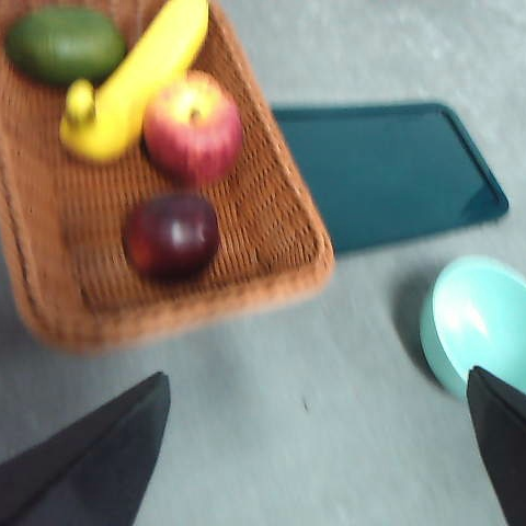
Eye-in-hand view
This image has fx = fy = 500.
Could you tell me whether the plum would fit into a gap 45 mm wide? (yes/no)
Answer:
no
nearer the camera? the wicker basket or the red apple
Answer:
the wicker basket
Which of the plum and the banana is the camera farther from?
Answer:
the banana
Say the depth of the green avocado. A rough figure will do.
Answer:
around 368 mm
